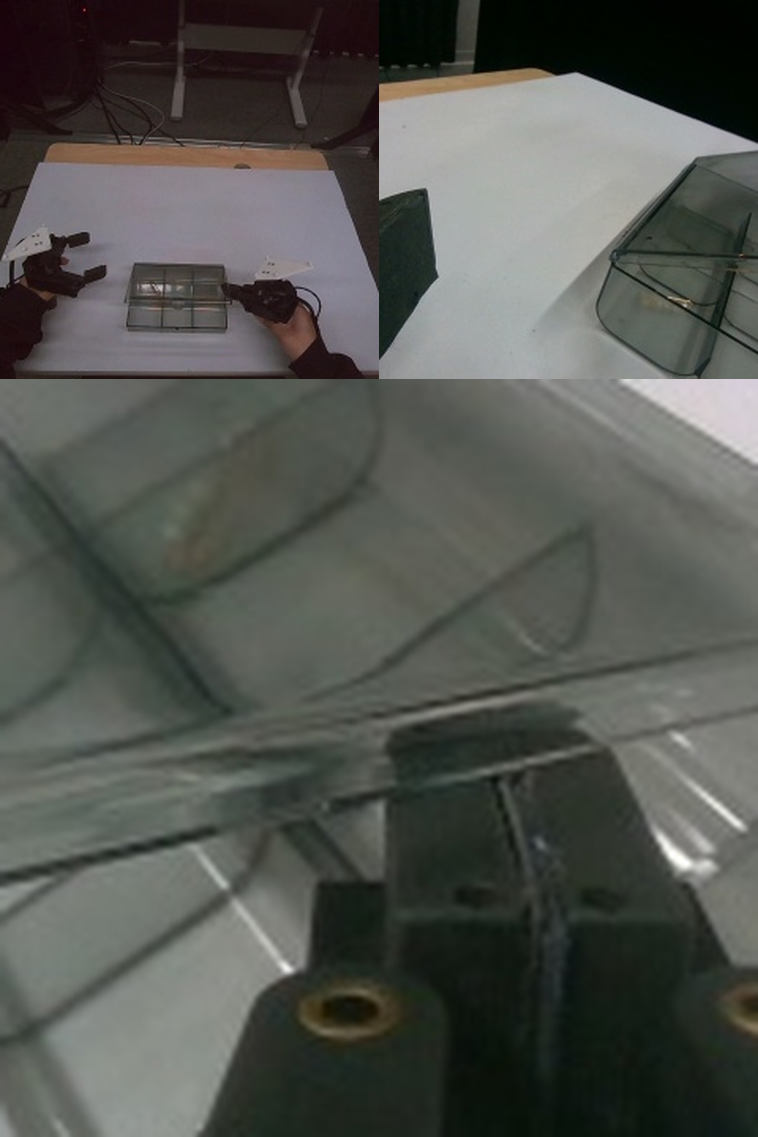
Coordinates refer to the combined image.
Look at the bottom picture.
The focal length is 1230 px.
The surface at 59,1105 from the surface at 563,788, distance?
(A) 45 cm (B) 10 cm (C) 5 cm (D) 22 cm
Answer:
(B)
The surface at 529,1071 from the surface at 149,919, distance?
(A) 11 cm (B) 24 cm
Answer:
(A)
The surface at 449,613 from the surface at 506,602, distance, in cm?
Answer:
1 cm.
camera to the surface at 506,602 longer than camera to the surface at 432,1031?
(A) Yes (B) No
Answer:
(A)
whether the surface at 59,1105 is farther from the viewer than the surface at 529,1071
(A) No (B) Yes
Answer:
(B)
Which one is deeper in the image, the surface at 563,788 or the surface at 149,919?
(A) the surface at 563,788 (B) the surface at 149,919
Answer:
(B)
